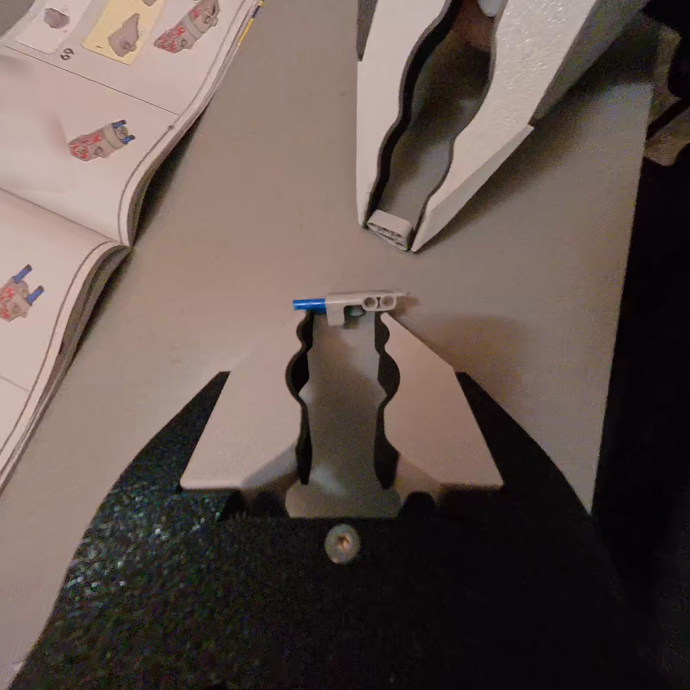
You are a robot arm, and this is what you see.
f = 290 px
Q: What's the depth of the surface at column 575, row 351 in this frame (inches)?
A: approximately 5.9 inches
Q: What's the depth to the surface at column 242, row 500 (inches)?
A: approximately 2.5 inches
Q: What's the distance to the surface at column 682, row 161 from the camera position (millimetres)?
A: approximately 236 millimetres
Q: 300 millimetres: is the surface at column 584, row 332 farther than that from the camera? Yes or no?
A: no
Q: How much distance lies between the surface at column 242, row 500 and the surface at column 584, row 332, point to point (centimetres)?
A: approximately 17.6 centimetres
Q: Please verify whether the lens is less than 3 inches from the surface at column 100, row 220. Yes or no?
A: no
